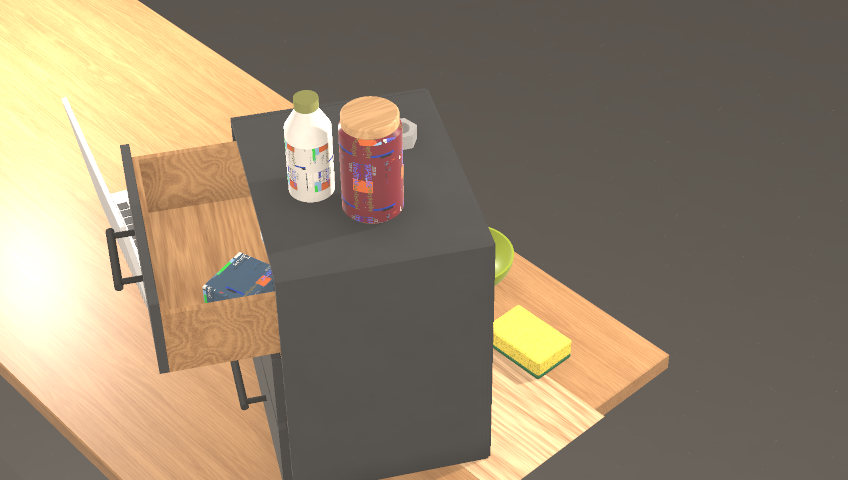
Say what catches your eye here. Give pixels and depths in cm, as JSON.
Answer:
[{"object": "sponge", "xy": [530, 342], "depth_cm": 229.0}, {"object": "bottle", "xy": [309, 149], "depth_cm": 194.5}]

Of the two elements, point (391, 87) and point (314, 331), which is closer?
point (314, 331)

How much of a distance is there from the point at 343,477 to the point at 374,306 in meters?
0.293

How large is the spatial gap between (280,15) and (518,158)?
2.972 feet

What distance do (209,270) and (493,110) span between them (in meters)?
2.195

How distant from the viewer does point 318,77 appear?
4.318m

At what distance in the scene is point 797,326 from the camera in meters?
3.582

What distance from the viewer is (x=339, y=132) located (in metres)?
1.902

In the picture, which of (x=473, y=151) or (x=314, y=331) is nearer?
(x=314, y=331)

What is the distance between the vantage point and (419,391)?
2058 mm

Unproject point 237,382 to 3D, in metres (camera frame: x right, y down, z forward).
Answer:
(-0.247, 0.189, 2.186)

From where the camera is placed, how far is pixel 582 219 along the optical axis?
3866 mm

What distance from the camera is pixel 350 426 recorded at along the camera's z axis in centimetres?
206.8

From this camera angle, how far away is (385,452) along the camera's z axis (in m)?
2.114

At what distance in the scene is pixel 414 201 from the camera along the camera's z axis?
199.7 cm

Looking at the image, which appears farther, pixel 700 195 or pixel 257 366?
pixel 700 195

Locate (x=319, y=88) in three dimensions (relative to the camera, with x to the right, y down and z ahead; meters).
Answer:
(-0.271, -0.393, 4.280)

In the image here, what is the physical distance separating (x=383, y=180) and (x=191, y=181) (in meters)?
0.349
